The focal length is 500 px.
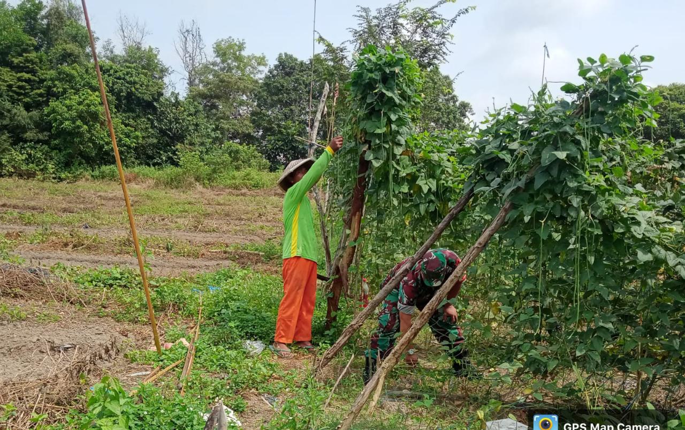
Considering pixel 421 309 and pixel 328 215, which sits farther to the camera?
pixel 328 215

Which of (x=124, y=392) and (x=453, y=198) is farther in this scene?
(x=453, y=198)

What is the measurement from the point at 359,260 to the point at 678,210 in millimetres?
2347

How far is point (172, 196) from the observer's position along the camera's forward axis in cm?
1443

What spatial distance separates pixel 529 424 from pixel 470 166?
5.65ft

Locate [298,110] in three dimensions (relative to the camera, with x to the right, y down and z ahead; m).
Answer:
(-2.04, -4.89, 23.55)

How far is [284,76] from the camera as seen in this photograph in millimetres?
25031

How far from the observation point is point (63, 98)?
18594mm

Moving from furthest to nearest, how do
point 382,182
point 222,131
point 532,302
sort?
point 222,131, point 382,182, point 532,302

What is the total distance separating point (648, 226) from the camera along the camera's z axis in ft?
7.92

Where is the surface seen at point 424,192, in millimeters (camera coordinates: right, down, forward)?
(615, -169, 3789)

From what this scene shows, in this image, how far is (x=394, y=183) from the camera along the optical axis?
12.7ft

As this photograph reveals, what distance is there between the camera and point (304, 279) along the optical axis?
424cm

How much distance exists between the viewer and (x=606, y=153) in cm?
287

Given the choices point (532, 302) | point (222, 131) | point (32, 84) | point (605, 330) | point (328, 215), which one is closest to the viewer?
point (605, 330)

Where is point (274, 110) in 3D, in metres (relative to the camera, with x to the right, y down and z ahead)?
(-3.39, -5.22, 25.16)

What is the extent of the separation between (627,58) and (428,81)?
827 cm

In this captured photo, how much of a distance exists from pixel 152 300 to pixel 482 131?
3.67 m

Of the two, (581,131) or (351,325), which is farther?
(351,325)

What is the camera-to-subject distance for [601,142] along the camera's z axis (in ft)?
9.31

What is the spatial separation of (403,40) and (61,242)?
25.8 feet

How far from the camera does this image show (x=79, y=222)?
32.5 ft

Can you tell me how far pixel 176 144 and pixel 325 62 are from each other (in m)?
14.3
